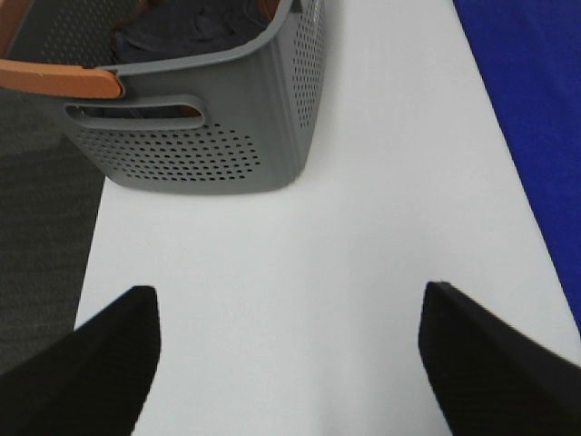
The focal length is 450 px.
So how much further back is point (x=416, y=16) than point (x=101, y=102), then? Around 21.8 centimetres deeper.
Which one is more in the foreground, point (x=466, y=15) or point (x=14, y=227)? Point (x=466, y=15) is closer.
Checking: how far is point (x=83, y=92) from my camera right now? The camera is 33.6 centimetres from point (x=83, y=92).
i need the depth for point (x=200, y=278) Estimated at 43.1 centimetres.
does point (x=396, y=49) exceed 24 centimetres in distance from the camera Yes.
